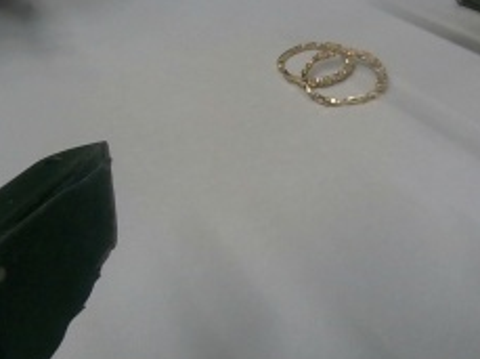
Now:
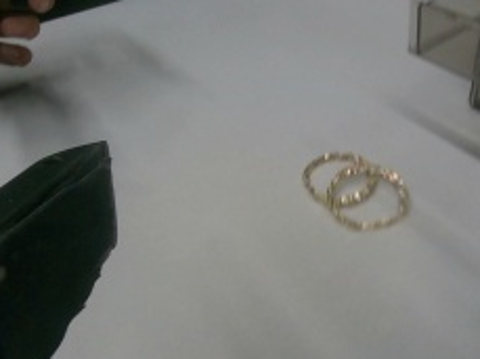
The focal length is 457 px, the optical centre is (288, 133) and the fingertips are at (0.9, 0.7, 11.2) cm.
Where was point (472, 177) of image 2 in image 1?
[455, 60]
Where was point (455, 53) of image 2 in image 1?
out of view
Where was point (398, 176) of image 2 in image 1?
[376, 58]
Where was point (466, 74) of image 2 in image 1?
out of view
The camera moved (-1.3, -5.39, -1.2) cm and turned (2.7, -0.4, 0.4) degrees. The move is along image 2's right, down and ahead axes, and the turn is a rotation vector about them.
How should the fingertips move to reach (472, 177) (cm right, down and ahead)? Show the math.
Match in image 1: (455, 60)
Lens distortion: small
With the camera's turn undone = (455, 60) rotated by (-2.7, 0.4, -0.4) degrees = (457, 81)
Disparity in y = 81 − 177 = -96 px
Pixels from centre = 81 − 133 = -52 px
Depth = (focal length × move down − pixels from centre × move ahead) ÷ disparity = (457 × (-5.39) − (-52) × (-1.2)) ÷ (-96) = (-2463.23 − 62.4) ÷ (-96) = -2525.63 ÷ (-96) = 26.3 cm
Right of the camera = (x − centre x) × depth ÷ focal length = (472 − 288) × 26.3 ÷ 457 = 10.6 cm
Down from the camera = (y − centre y) × depth ÷ focal length = (177 − 133) × 26.3 ÷ 457 = 2.5 cm
From the fingertips = (right, down, depth) − fingertips = (10.6, 2.5, 26.3) − (0.9, 0.7, 11.2) = (9.7, 1.8, 15.1) cm
Between the fingers? no
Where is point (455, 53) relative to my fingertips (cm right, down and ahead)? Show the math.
Match in image 1: out of view, so can't triangulate
Depth by eye ≈ 21.7 cm
Right of the camera = (x − centre x) × depth ÷ focal length = (455 − 288) × 21.7 ÷ 457 = 7.9 cm
Down from the camera = (y − centre y) × depth ÷ focal length = (53 − 133) × 21.7 ÷ 457 = -3.8 cm
From the fingertips = (right, down, depth) − fingertips = (7.9, -3.8, 21.7) − (0.9, 0.7, 11.2) = (7.0, -4.5, 10.5) cm
Between the fingers? no
